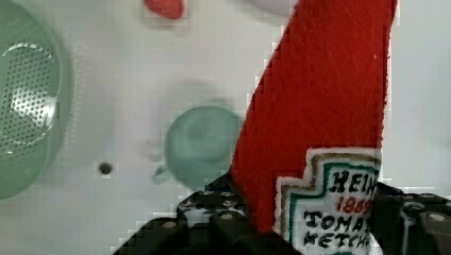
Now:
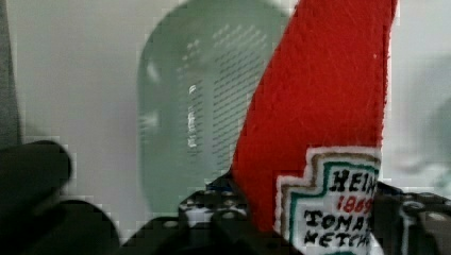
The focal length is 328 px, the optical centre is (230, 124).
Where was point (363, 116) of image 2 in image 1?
moved
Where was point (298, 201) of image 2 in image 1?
moved
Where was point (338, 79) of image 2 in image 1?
moved
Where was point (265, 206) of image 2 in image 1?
moved
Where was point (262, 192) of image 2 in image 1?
moved
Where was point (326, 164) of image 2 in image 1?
moved
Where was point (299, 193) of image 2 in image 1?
moved
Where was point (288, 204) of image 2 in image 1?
moved
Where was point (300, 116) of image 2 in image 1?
moved
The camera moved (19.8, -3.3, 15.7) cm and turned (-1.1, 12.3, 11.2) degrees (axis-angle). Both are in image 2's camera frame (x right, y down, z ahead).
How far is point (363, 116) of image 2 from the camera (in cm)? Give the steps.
Same point in image 1: it moved, so can't triangulate
Depth by eye ~ 11.4 cm
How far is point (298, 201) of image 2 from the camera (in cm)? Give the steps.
Same point in image 1: it moved, so can't triangulate
Depth by eye ~ 11.8 cm
